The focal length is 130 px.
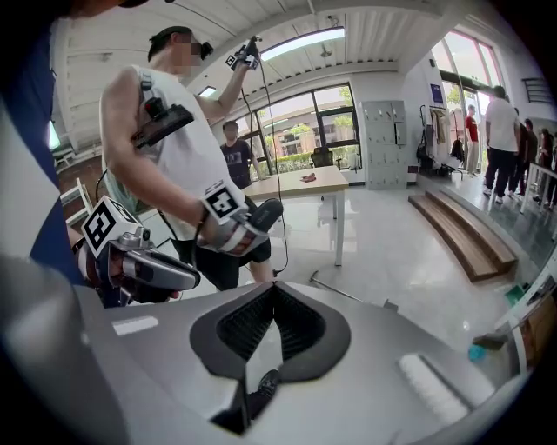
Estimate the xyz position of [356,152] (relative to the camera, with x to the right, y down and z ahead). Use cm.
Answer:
(192.2, -160.6, 271.6)

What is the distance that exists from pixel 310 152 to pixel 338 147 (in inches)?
28.68

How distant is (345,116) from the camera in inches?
96.27

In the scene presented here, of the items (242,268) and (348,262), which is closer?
(348,262)

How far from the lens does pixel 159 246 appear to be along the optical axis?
231.5 centimetres

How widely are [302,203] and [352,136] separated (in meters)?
2.136

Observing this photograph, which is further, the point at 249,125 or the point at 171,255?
the point at 249,125

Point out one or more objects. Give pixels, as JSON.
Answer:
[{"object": "dustpan", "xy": [386, 307]}]

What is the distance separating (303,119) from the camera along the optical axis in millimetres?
2859

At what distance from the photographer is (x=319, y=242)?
1.439 m

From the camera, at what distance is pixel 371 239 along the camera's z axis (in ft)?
4.133

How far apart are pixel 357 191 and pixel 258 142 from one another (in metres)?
3.054

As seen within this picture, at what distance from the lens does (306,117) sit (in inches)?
110.44

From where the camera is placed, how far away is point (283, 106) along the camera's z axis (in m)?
2.855

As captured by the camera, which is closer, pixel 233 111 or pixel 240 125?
pixel 233 111

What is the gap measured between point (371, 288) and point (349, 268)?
0.256m

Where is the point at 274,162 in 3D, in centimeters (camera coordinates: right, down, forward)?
(-7.7, -169.4, 375.6)

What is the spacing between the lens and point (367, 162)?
2256 mm
